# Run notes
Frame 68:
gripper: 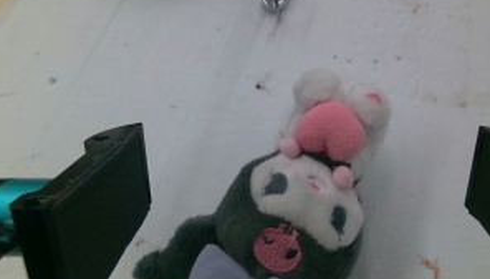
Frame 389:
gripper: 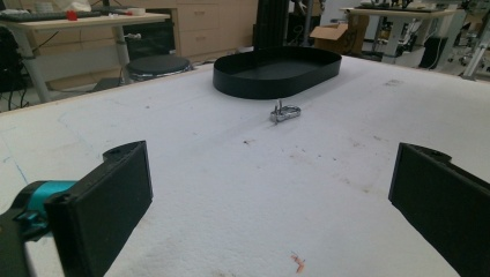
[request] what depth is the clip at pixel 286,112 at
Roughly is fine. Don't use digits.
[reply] Three hundred eighteen millimetres
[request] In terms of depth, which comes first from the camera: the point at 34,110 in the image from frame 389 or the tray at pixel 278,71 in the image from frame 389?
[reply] The point at 34,110 in the image from frame 389
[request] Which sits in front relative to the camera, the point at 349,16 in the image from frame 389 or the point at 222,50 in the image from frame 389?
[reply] The point at 349,16 in the image from frame 389
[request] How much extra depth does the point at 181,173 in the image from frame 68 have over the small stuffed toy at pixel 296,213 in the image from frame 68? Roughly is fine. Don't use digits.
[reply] Seventy-nine millimetres
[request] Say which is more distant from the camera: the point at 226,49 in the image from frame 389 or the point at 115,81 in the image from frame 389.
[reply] The point at 226,49 in the image from frame 389
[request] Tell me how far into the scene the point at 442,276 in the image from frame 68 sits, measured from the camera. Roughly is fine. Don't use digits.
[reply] One hundred sixty-eight millimetres
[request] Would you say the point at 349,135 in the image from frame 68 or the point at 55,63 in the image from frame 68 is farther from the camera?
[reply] The point at 55,63 in the image from frame 68
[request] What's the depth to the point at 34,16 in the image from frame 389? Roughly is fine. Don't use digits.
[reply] One thousand one hundred fifty-two millimetres
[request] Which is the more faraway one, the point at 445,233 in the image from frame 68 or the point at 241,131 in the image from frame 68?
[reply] The point at 241,131 in the image from frame 68
